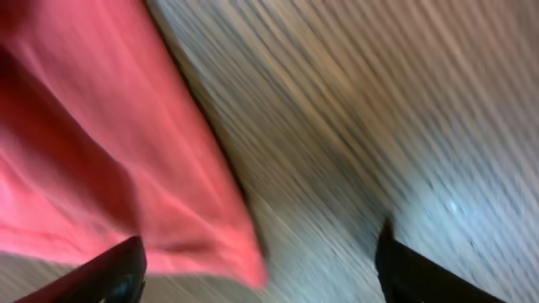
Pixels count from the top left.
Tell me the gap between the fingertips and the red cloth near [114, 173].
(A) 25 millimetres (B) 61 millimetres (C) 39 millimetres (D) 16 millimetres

(B) 61 millimetres

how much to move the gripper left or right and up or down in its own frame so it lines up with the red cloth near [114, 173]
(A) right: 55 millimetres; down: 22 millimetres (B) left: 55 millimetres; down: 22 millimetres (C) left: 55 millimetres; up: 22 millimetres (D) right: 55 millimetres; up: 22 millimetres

(C) left: 55 millimetres; up: 22 millimetres

